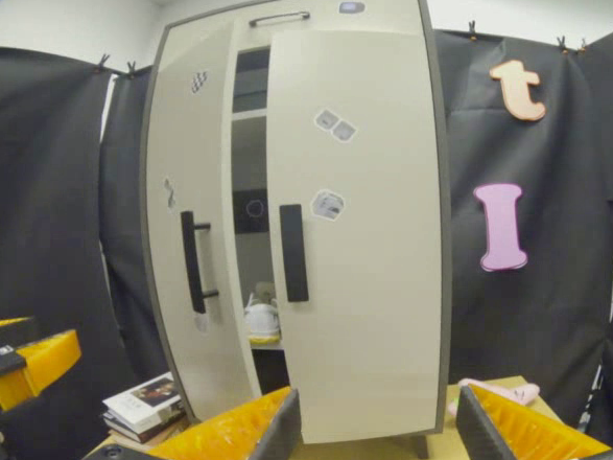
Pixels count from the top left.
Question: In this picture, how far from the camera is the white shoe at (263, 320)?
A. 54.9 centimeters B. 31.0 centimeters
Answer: A

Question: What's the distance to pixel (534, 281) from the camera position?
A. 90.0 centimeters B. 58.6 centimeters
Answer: A

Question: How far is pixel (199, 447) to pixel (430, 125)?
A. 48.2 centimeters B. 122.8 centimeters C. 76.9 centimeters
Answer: A

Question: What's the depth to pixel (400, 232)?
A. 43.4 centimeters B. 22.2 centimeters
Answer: A

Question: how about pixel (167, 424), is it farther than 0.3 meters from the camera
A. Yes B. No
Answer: A

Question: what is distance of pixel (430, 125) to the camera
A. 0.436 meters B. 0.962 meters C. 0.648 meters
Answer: A

